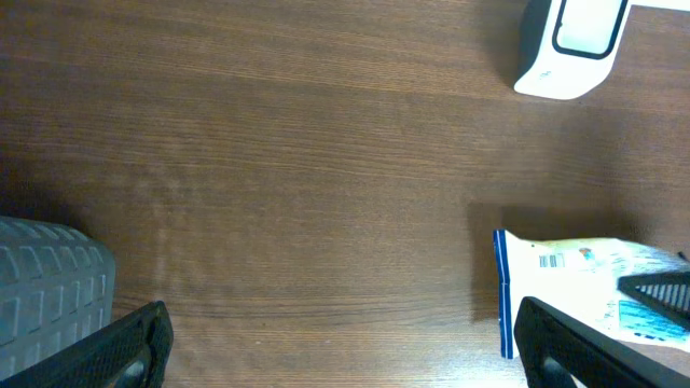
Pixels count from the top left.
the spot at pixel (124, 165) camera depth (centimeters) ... 38.0
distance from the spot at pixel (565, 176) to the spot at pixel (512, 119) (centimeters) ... 9.9
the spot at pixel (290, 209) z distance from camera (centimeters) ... 39.7
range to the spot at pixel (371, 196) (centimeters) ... 40.8
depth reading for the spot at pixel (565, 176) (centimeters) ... 43.9
